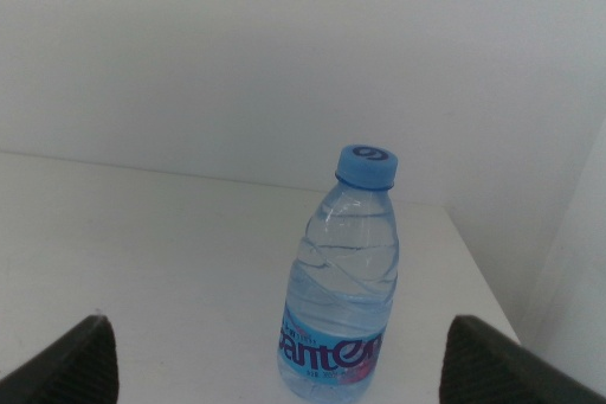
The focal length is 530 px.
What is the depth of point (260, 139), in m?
0.64
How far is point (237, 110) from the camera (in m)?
0.62
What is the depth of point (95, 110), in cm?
63.3
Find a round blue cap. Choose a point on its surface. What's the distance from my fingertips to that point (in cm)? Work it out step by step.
Where the fingertips would meet: at (282, 354), depth ≈ 11.9 cm
Round blue cap: at (367, 165), depth ≈ 28.1 cm
Forward = object depth - fingertip depth = 28.1 - 11.9 = 16.2 cm
Right of the fingertips ≈ 5.4 cm
Down from the fingertips ≈ -5.6 cm
Straight-line distance = sqrt(forward^2 + right^2 + down^2) = sqrt(16.2^2 + 5.4^2 + (-5.6)^2) = 18.0 cm
